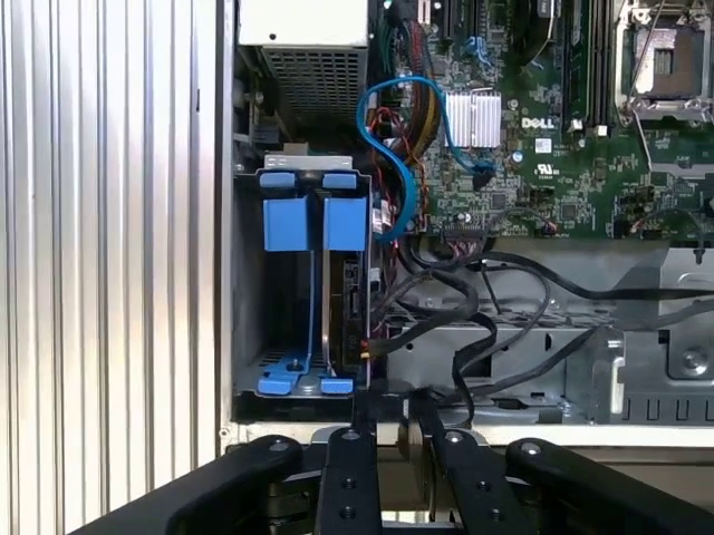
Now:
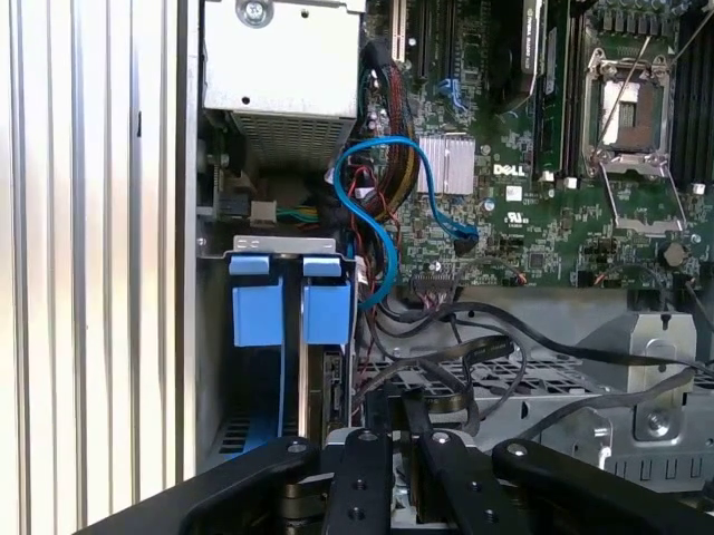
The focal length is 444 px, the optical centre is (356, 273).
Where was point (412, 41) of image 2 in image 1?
[437, 5]
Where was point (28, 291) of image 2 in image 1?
[106, 244]
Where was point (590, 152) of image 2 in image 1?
[623, 101]
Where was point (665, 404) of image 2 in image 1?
[702, 341]
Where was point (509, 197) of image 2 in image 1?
[538, 150]
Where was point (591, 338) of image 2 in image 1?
[623, 281]
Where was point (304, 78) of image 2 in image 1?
[321, 15]
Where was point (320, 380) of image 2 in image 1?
[341, 286]
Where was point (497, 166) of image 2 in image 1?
[525, 120]
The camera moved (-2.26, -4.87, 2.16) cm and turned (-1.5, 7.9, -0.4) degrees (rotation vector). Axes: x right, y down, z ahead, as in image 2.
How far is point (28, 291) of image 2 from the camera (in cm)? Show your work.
Same point in image 1: (106, 244)
Lens distortion: small
With the camera's turn undone = (106, 244) rotated by (1.5, -7.9, 0.4) degrees = (18, 227)
Shift in y = 227 - 291 = -64 px
Pixels from centre = 227 - 273 = -46 px
Depth = (focal length · move down - pixels from centre · move ahead) / shift = (444 · (-4.87) - (-46) · 2.16) / (-64) = (-2162.28 - (-99.36)) / (-64) = -2062.92 / (-64) = 32.2 cm
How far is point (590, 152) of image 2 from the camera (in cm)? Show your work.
Same point in image 1: (623, 101)
Lens distortion: small
With the camera's turn undone = (623, 101) rotated by (1.5, -7.9, 0.4) degrees = (549, 101)
Shift in y = 101 - 152 = -51 px
Pixels from centre = 101 - 273 = -172 px
Depth = (focal length · move down - pixels from centre · move ahead) / shift = (444 · (-4.87) - (-172) · 2.16) / (-51) = (-2162.28 - (-371.52)) / (-51) = -1790.76 / (-51) = 35.1 cm
